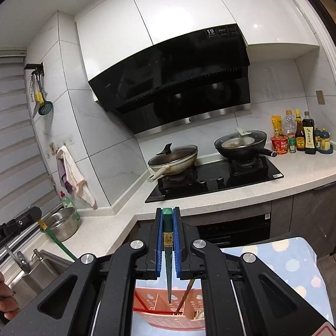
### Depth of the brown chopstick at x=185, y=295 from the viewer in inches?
9.4

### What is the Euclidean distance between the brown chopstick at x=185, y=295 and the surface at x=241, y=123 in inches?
43.4

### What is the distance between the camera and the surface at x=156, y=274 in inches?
2.5

